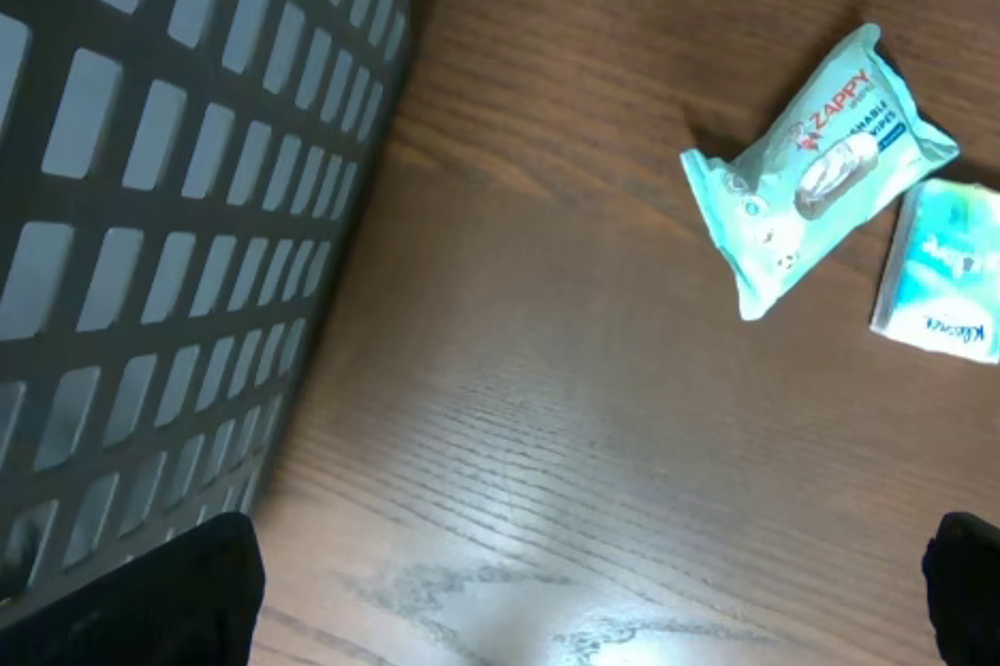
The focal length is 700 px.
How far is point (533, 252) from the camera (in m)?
0.346
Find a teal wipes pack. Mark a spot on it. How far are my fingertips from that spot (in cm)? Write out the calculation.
Where the fingertips would meet: at (580, 554), depth ≈ 9.5 cm
Teal wipes pack: at (849, 148), depth ≈ 29.6 cm
Ahead = object depth − fingertip depth = 29.6 − 9.5 = 20.1 cm
Right of the fingertips ≈ 11.3 cm
Down from the fingertips ≈ -10.3 cm
Straight-line distance = √(ahead² + right² + down²) = √(20.1² + 11.3² + (-10.3)²) = 25.3 cm
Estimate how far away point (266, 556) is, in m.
0.363
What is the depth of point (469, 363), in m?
0.351
